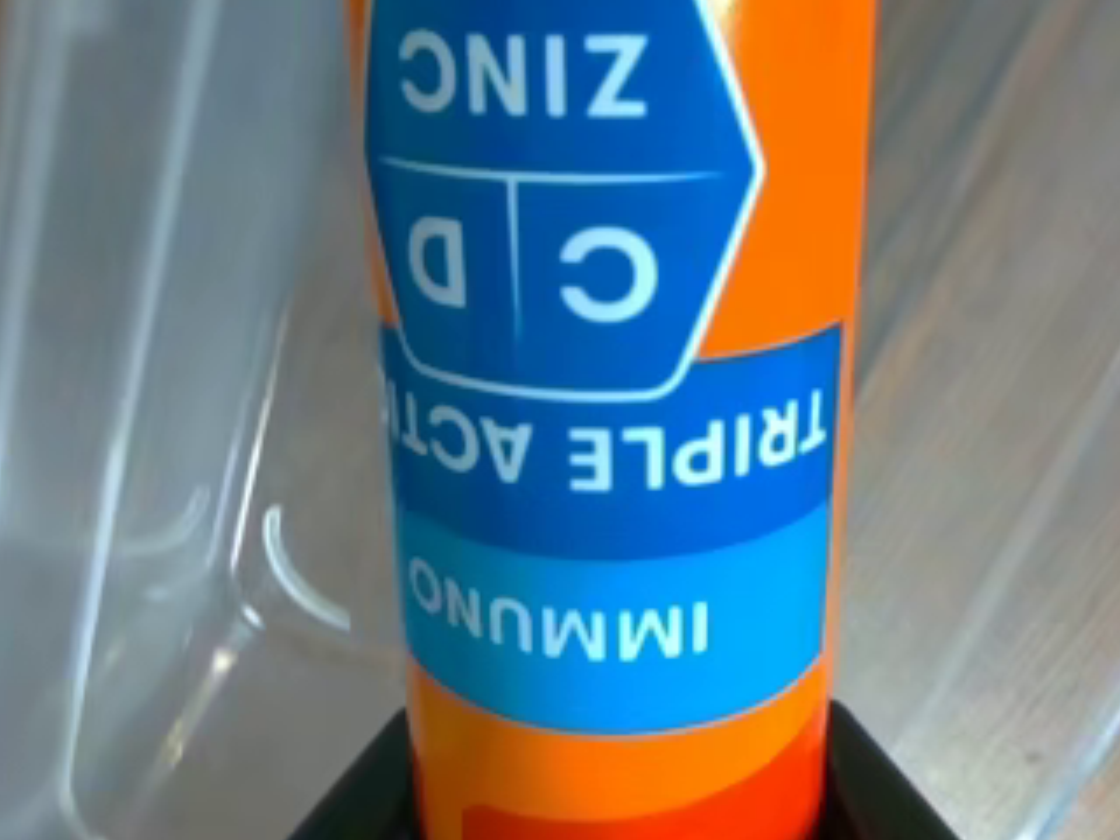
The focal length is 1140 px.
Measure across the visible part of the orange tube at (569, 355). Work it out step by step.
Actual size ≈ 2.9 cm
Endpoints: (383, 355), (848, 355)
Apparent size = 848 − 383 = 465 px
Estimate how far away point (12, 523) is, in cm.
24.7
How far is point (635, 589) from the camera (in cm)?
6.6
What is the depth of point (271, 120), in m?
0.21
